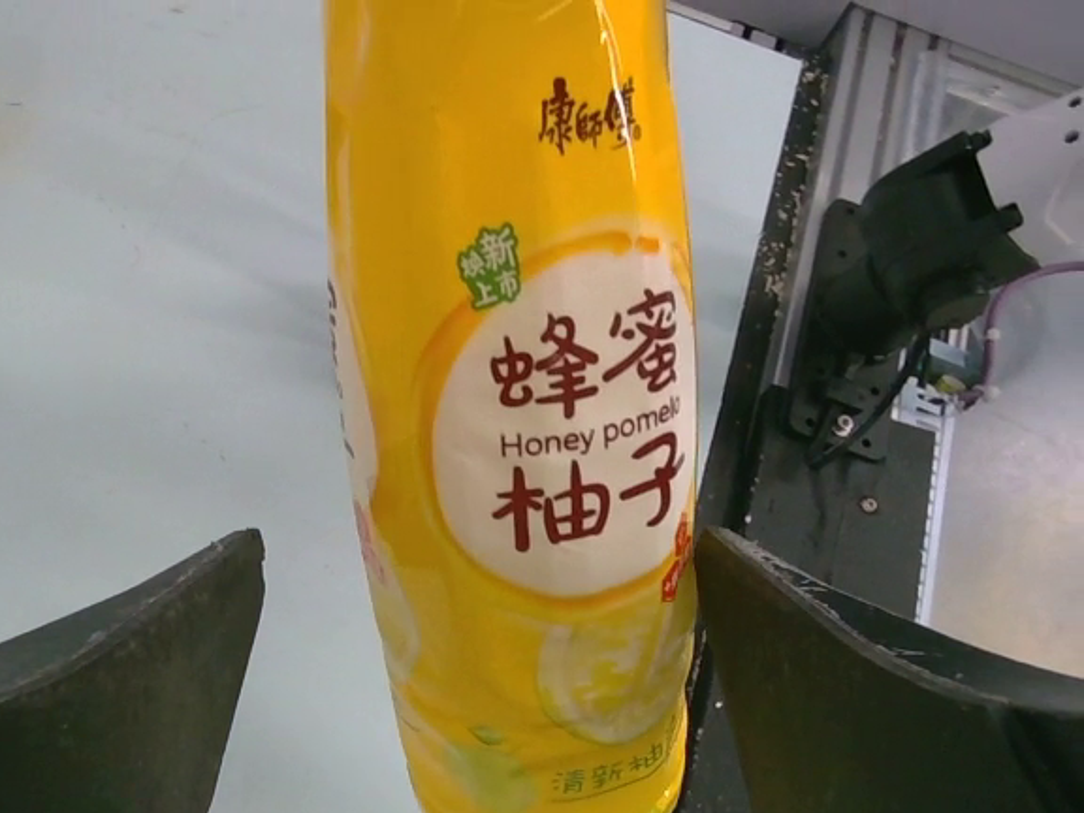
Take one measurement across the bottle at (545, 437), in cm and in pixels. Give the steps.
Actual size ≈ 5.5 cm
Endpoints: (344, 442), (694, 434)
Apparent size = sqrt((694 - 344)^2 + (442 - 434)^2) = 350 px
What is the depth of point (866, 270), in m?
0.463
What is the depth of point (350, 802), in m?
0.390
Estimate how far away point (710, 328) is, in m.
0.509
